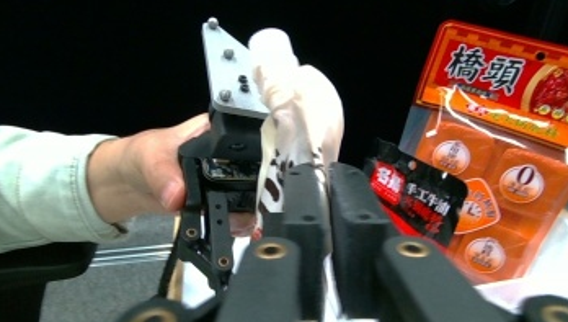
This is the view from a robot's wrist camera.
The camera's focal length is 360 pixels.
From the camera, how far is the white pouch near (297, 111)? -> The distance between the lens and the white pouch near (297, 111) is 136 mm.
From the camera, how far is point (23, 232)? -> The distance between the lens and point (23, 232) is 325 mm.
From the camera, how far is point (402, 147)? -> The distance between the lens and point (402, 147) is 386 mm.
